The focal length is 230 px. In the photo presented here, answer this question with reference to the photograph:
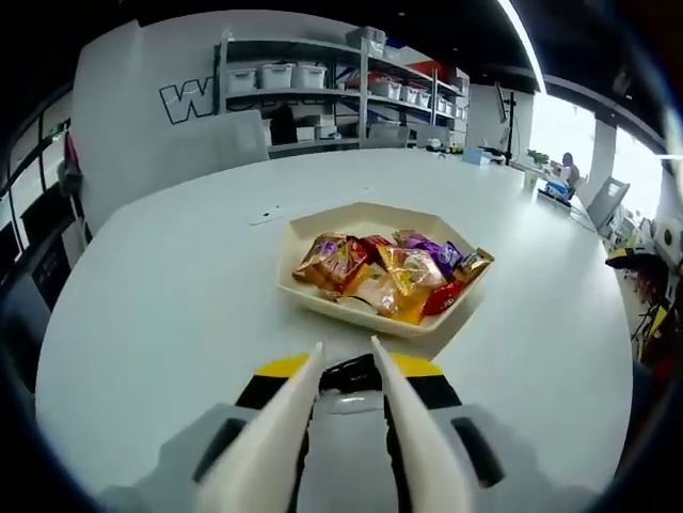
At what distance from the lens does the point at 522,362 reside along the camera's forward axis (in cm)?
13.0

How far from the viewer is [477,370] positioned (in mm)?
133

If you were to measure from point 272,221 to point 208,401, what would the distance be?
27.5 centimetres

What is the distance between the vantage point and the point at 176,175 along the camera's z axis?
682mm

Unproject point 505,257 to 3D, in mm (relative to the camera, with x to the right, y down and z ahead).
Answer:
(225, 0, 262)

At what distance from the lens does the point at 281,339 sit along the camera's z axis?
0.161 metres

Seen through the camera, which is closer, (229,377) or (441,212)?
(229,377)

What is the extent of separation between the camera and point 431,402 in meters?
0.062

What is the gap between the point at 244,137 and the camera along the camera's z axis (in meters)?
0.802

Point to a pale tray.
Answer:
(368, 219)

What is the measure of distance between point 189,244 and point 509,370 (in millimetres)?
412

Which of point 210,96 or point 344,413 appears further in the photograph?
point 210,96

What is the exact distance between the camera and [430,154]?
1.146 meters

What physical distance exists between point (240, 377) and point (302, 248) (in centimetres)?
15.7

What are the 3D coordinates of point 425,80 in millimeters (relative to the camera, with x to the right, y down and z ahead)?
(1234, -2738, 2552)

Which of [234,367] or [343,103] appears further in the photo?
[343,103]

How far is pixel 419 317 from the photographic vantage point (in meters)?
0.162

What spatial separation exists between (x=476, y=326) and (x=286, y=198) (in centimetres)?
39.1
